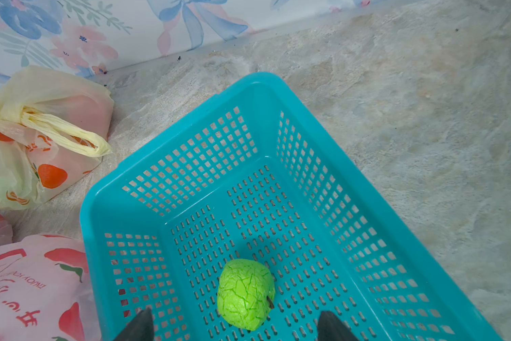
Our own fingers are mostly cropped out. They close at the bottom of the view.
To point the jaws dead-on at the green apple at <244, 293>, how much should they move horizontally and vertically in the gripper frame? Right 0.001 m and down 0.096 m
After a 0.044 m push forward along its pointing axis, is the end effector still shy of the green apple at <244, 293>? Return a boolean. True
